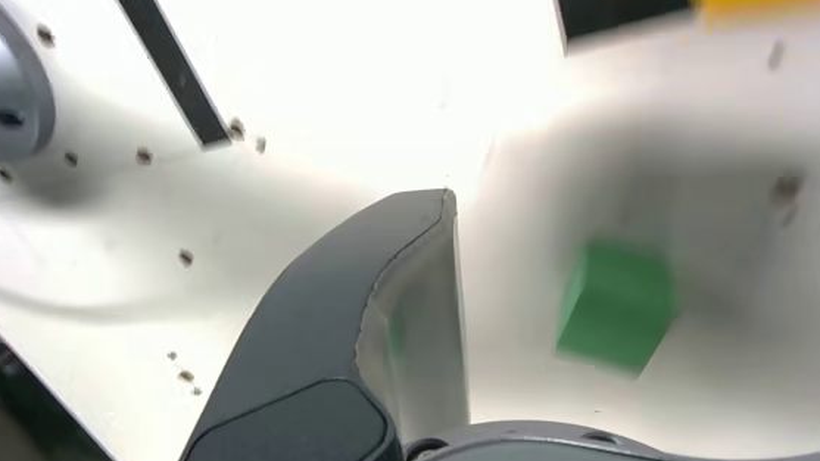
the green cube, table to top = 1.6 inches
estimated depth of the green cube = 9.5 inches
